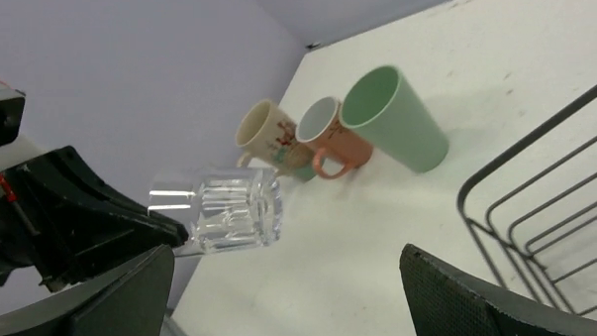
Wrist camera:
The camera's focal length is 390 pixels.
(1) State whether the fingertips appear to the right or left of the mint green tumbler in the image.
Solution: left
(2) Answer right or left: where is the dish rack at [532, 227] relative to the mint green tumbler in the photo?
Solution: right
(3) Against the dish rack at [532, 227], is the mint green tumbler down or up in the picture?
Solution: up
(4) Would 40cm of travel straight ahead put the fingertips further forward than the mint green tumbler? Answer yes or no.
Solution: yes
